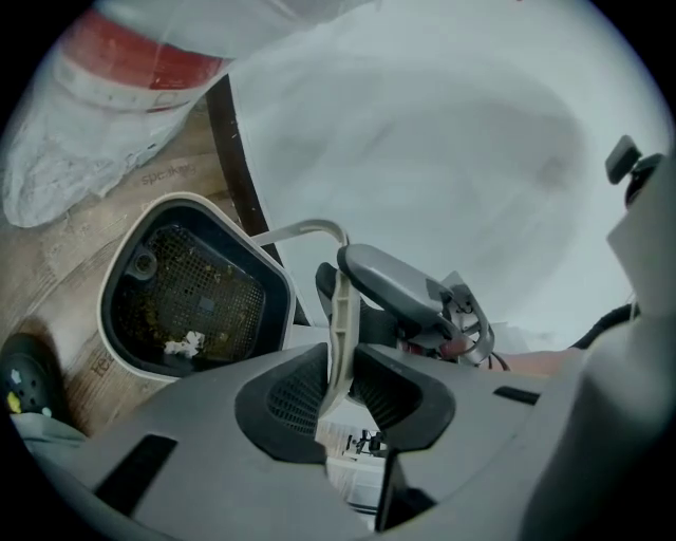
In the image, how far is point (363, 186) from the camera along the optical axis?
0.954ft

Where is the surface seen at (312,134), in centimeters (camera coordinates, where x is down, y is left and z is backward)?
(-26.3, 5.1, -25.5)

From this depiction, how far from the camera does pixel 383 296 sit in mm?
103

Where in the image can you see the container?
(195, 291)

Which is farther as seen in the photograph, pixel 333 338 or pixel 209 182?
pixel 209 182

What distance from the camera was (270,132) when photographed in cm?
26.3

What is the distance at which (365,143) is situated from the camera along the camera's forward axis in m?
0.245

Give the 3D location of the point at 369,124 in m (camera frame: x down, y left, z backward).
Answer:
(-0.261, -0.056, -0.225)

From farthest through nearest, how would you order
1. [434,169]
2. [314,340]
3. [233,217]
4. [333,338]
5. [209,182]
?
[314,340] > [233,217] > [209,182] > [434,169] > [333,338]

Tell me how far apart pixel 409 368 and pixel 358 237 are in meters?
0.309

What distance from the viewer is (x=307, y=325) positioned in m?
0.579

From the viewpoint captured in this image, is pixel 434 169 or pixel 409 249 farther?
pixel 409 249

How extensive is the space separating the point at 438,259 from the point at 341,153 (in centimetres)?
30.3

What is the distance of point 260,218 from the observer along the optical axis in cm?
37.4

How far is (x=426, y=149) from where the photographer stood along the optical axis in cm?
22.3

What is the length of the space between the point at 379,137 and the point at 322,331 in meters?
0.582

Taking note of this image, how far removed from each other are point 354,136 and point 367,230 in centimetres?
18.9

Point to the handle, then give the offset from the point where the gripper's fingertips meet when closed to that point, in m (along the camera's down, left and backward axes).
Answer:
(340, 318), offset (-0.019, 0.006, 0.003)

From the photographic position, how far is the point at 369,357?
0.285ft
